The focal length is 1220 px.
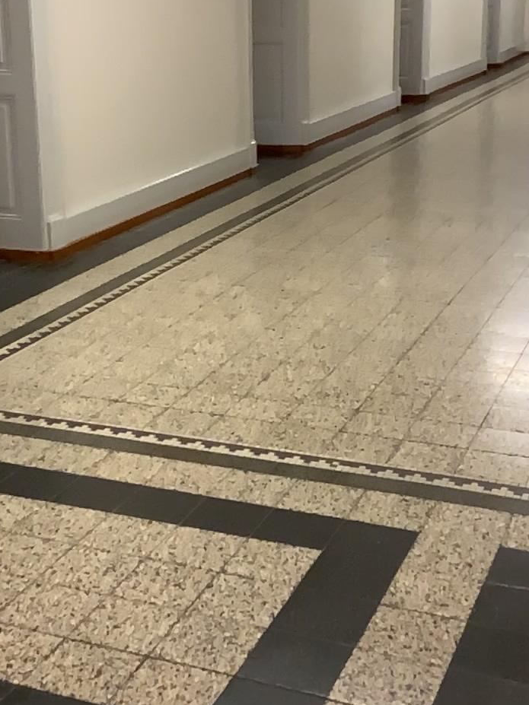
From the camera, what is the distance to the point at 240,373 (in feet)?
14.5

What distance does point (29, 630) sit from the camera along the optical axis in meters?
2.73

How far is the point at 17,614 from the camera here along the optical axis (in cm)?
280

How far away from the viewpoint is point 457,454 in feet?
12.1

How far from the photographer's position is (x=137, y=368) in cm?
449

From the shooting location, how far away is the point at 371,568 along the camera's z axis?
303 centimetres

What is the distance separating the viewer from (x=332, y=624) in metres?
2.77
